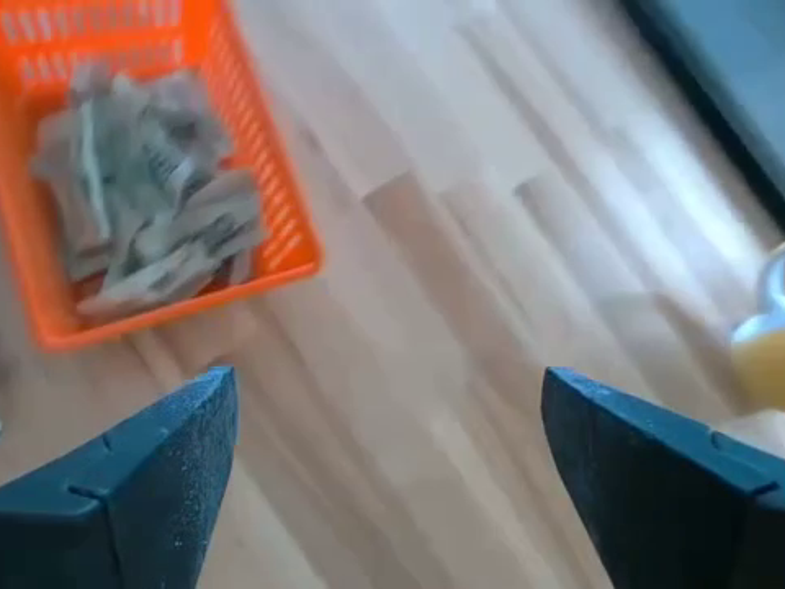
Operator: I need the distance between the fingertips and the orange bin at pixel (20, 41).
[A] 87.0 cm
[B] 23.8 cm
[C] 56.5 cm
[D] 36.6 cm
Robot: B
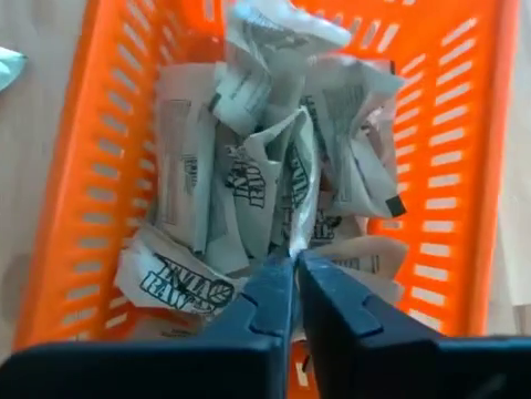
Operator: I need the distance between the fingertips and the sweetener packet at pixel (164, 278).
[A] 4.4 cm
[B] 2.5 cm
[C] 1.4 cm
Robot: A
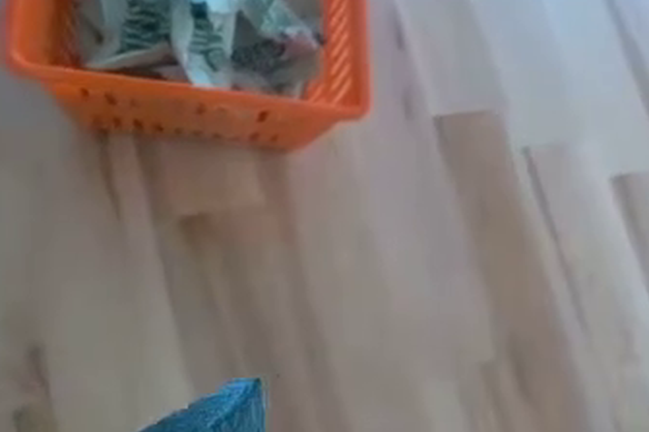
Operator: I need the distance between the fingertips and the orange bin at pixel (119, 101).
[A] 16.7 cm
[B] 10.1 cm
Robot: A
